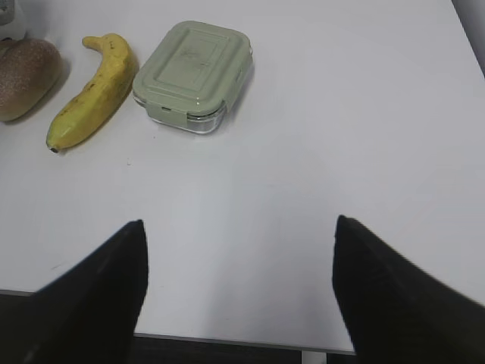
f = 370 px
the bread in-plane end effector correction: Left 221 millimeters, up 9 millimeters
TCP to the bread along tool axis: 325 millimeters
